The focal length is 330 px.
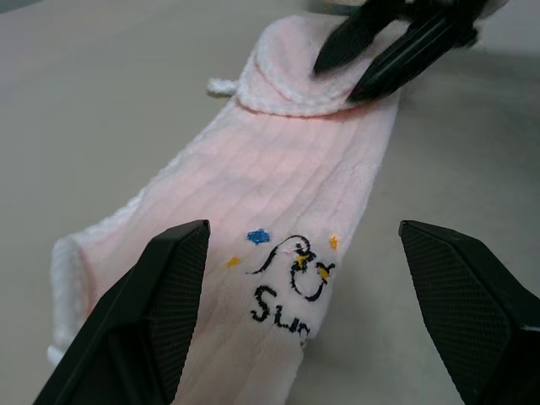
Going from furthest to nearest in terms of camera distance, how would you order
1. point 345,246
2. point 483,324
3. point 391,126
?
point 391,126 → point 345,246 → point 483,324

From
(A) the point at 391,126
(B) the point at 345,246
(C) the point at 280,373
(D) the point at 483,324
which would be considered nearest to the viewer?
(D) the point at 483,324

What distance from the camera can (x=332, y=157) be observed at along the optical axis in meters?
0.214

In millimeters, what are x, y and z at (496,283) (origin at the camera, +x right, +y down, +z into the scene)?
(45, 16, 65)

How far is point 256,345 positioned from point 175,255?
0.235 ft

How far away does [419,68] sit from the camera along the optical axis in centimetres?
20.7

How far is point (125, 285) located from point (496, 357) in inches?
2.84

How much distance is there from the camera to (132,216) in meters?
0.181

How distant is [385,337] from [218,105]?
0.657 feet

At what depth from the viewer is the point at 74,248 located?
163 mm

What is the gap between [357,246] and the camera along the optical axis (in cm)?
17.2

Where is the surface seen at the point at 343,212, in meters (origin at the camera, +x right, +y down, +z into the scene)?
(0.041, 0.005, 0.183)

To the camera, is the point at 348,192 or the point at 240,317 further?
the point at 348,192

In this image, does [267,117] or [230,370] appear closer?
[230,370]

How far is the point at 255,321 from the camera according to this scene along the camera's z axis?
13.3cm

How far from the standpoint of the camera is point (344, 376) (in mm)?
127

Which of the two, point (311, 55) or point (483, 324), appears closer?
point (483, 324)

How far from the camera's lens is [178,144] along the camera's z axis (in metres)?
0.230

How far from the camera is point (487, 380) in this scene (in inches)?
2.53

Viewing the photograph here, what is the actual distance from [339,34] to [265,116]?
3.31 inches

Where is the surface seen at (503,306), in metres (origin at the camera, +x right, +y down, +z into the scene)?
(0.043, 0.019, 0.061)

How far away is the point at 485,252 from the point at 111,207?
0.596ft
